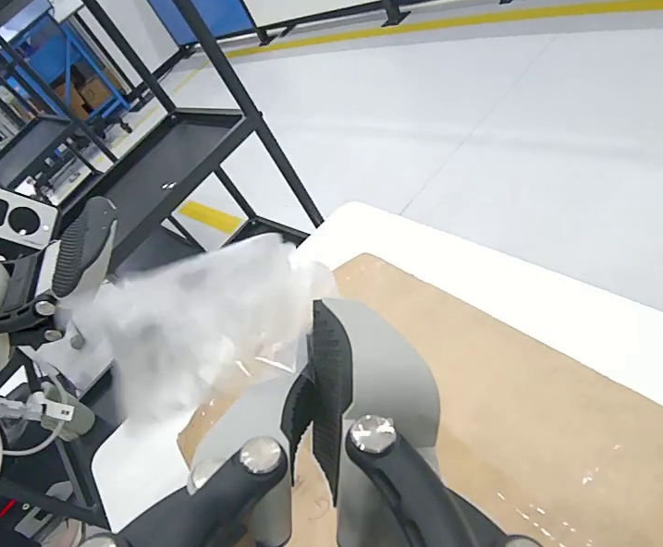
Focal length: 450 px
Guess how far point [196, 150] is from the lens. Round it.
0.9 metres

So how far away from us is point [489, 13] in this picture? Round it.
2.3 metres

2 metres: is point [346, 3] farther than that from the camera? Reply YES or NO.
YES

dist point [196, 150] to point [489, 13]? Round it.
2.1 metres

In three-dimensional space, how far apart are point [346, 3] and point [640, 176]? Round it.
2.2 metres

In the actual world, point [222, 460] is how far from point [611, 7]? Round it.
2.4 metres

farther from camera: point [611, 7] than point [640, 176]? Reply YES or NO.
YES

How far into the scene is point [222, 460], counting from the camera? Round it.
0.1 metres

